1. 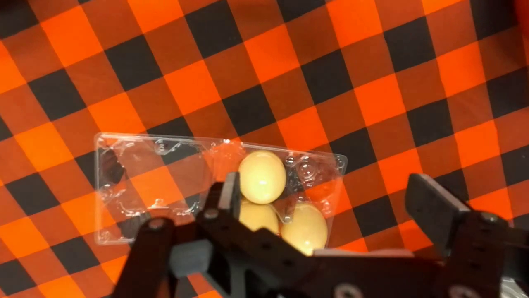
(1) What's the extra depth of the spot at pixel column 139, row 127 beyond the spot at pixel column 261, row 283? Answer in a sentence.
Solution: Along the optical axis, the spot at pixel column 139, row 127 is offset behind the spot at pixel column 261, row 283 by 19.6 cm.
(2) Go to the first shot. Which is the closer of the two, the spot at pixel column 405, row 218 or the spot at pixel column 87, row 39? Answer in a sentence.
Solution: Out of the spot at pixel column 405, row 218 and the spot at pixel column 87, row 39, closest to the camera is the spot at pixel column 87, row 39.
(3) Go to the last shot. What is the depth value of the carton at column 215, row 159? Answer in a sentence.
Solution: The camera depth at the carton at column 215, row 159 is 30.6 cm.
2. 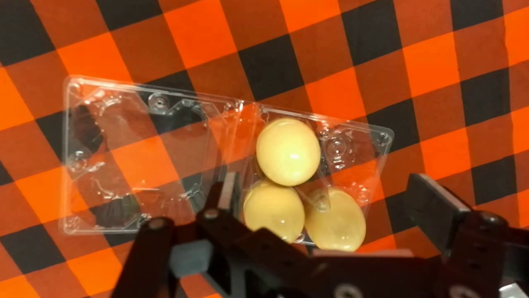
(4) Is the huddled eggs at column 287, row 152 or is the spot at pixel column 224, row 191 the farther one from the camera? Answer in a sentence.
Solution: As for the huddled eggs at column 287, row 152 and the spot at pixel column 224, row 191, the farther away is the huddled eggs at column 287, row 152.
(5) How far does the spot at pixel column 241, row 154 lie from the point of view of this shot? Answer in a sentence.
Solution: Looking through the camera, the spot at pixel column 241, row 154 is about 24.7 cm away.
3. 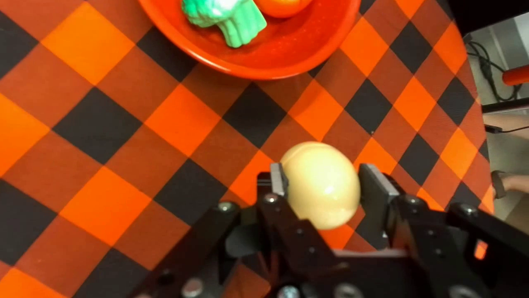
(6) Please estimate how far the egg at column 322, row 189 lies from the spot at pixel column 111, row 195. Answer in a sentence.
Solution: The estimated distance from the spot at pixel column 111, row 195 to the egg at column 322, row 189 is 14.8 cm.
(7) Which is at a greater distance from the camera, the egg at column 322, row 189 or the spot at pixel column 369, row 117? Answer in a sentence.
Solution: Of the egg at column 322, row 189 and the spot at pixel column 369, row 117, the more distant from the viewpoint is the spot at pixel column 369, row 117.
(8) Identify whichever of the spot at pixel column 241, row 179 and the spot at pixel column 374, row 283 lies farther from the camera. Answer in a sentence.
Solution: In this photo, of the spot at pixel column 241, row 179 and the spot at pixel column 374, row 283, the more distant one is the spot at pixel column 241, row 179.
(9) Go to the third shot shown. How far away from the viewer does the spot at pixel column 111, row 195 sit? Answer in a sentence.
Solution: The picture puts the spot at pixel column 111, row 195 at a depth of 21.0 cm.
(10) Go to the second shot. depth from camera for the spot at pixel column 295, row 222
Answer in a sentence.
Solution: Relative to the camera, the spot at pixel column 295, row 222 sits at a depth of 20.6 cm.
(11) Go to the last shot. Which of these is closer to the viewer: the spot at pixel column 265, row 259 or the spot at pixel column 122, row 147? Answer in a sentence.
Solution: Between the spot at pixel column 265, row 259 and the spot at pixel column 122, row 147, the one that comes first in depth is the spot at pixel column 265, row 259.
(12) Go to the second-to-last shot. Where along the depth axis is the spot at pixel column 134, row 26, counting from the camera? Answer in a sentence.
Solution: The distance from the camera to the spot at pixel column 134, row 26 is 21.6 cm.
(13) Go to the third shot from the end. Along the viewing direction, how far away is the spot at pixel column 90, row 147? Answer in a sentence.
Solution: The spot at pixel column 90, row 147 has a depth from the camera of 30.1 cm.
